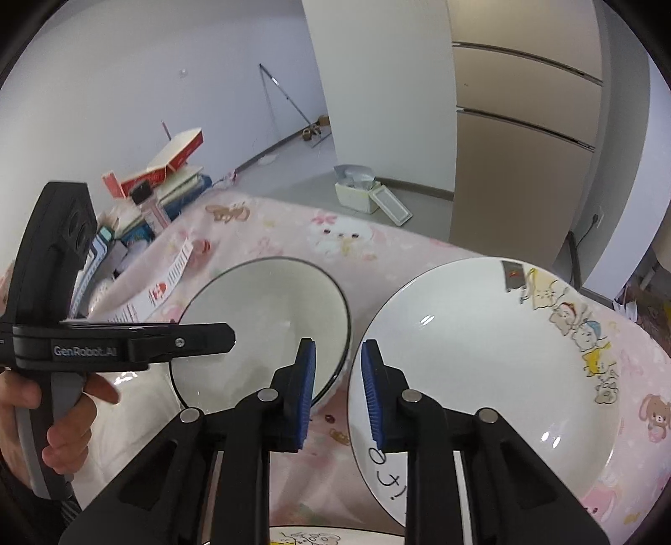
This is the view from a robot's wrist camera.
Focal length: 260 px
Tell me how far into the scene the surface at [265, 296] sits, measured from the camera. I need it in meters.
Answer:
0.172m
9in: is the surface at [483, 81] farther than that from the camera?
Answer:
yes
